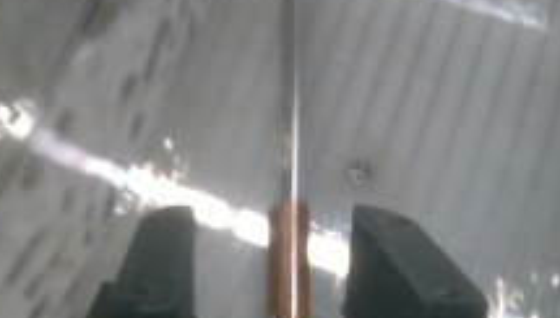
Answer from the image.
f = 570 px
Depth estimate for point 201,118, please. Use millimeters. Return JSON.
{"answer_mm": 205}
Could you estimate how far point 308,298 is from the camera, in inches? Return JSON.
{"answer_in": 7.2}
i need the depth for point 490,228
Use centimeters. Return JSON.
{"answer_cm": 19.6}
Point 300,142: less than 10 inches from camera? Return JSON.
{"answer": true}
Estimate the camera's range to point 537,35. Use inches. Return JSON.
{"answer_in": 8.7}
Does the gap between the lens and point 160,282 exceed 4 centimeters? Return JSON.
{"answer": true}
